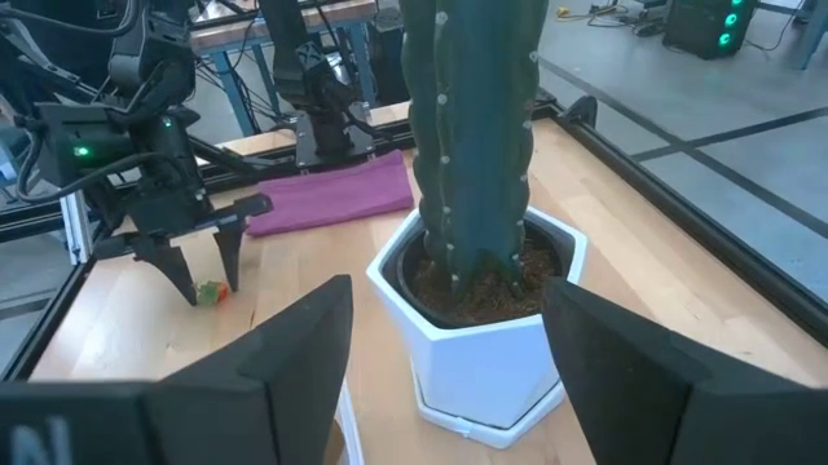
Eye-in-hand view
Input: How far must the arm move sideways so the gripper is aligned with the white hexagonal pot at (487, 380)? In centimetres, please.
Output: right: 3.6 cm
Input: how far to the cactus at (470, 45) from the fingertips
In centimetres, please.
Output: 11.0 cm
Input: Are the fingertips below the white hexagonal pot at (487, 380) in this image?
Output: no
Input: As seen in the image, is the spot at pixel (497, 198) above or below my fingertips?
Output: above
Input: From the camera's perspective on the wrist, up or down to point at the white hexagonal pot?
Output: down
